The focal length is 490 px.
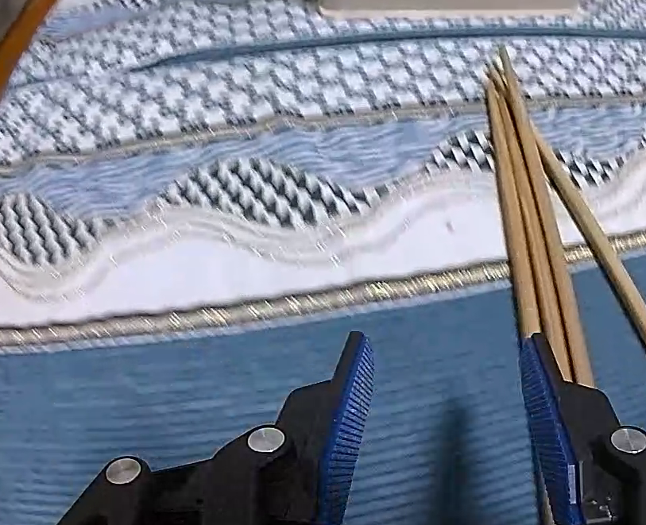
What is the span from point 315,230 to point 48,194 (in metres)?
0.142

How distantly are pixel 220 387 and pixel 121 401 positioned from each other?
0.132ft

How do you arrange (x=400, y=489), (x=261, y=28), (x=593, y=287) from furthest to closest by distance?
(x=261, y=28) → (x=593, y=287) → (x=400, y=489)

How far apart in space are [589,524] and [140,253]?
19.0 cm

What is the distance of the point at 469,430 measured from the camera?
156 millimetres

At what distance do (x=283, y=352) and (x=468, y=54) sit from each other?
0.682 feet

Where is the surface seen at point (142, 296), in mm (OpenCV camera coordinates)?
(-75, 15, 192)

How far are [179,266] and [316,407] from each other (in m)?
0.119

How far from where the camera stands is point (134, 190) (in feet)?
0.723

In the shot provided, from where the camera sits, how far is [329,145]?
0.752ft

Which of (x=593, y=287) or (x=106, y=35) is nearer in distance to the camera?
(x=593, y=287)

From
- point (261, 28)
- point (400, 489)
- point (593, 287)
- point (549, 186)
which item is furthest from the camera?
point (261, 28)

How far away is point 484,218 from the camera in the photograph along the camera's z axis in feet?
0.663

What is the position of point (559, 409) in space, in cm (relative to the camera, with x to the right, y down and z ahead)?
(4.4, 2.9, 8.4)

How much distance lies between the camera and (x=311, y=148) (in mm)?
227

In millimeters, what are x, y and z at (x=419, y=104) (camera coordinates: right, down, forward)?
(48, -83, 243)

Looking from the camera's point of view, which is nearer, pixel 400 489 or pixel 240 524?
pixel 240 524

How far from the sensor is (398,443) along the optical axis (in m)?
0.156

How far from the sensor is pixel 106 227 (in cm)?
21.0

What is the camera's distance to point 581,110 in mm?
239

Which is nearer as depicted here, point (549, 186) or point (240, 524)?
point (240, 524)

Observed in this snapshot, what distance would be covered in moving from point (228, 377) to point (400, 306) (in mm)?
70

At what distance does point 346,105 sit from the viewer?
0.245 m
